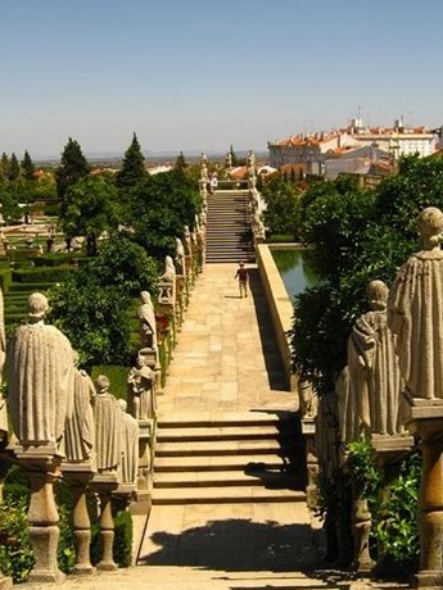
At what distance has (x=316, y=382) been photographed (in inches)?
519

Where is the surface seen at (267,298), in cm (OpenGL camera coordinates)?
(160, -11, -3043)

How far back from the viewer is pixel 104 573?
9.35m

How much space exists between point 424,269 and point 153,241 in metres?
30.4

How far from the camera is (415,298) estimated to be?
532 cm

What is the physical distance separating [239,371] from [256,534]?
8137 millimetres

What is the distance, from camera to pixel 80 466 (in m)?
8.18

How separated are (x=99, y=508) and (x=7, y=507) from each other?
1447 mm

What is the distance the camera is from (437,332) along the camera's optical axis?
5328 millimetres

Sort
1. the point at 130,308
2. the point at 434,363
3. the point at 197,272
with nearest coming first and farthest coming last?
the point at 434,363, the point at 130,308, the point at 197,272

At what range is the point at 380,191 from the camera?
13198 mm

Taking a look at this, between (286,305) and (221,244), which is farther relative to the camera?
(221,244)

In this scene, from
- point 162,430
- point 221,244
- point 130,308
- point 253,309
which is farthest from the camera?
point 221,244

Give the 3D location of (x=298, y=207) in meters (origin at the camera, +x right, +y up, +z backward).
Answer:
(4.57, 5.21, -52.21)

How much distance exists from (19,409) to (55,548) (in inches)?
56.9

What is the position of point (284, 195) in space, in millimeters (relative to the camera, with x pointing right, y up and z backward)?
(3983, 6297, -55756)

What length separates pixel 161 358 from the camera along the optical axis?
65.1 feet

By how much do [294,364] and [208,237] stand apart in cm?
3391

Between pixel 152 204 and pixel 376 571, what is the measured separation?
1333 inches

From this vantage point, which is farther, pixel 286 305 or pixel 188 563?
pixel 286 305

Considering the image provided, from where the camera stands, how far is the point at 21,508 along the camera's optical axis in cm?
1092

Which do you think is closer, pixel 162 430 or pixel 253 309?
pixel 162 430

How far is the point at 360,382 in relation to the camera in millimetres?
7075
